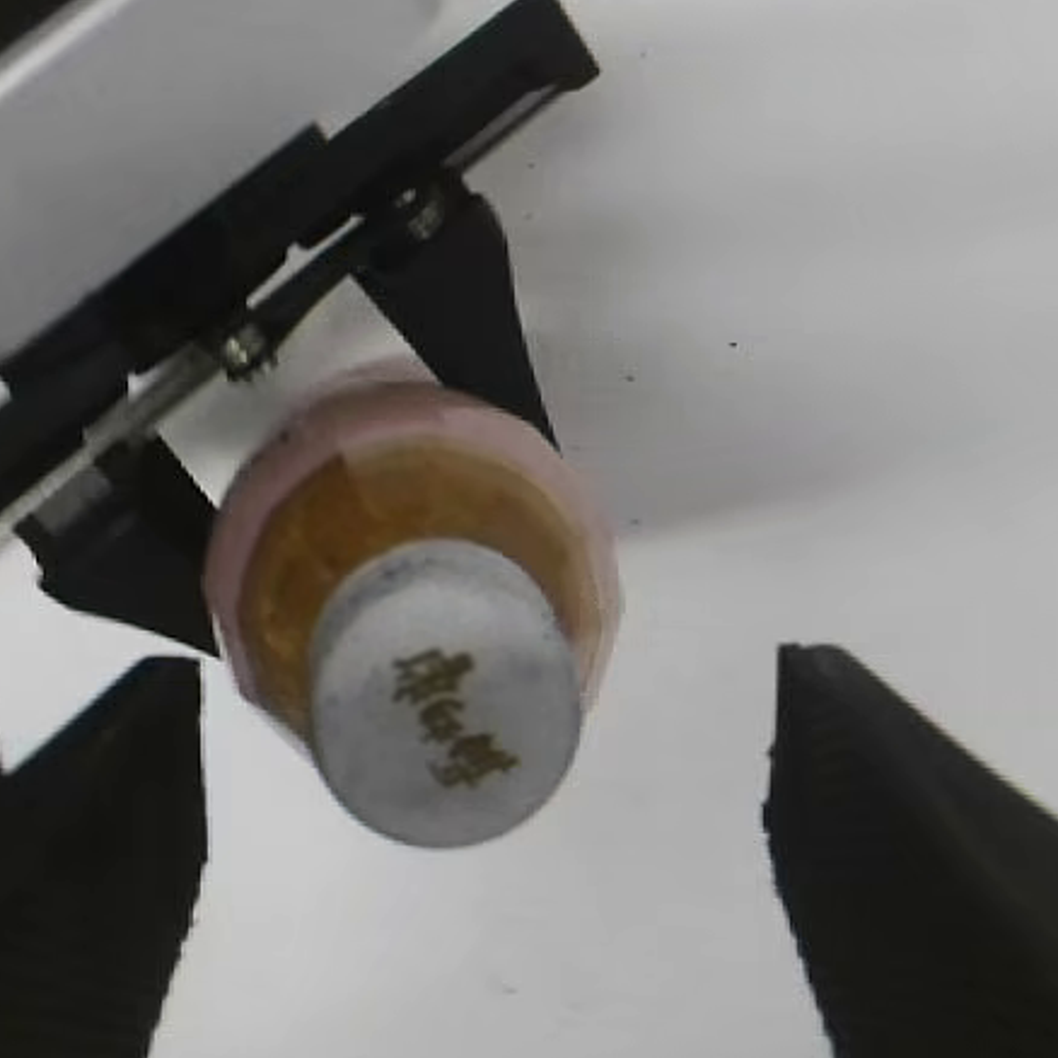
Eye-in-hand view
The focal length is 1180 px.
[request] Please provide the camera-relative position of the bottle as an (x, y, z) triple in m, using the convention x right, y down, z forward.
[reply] (-0.009, 0.009, 0.112)
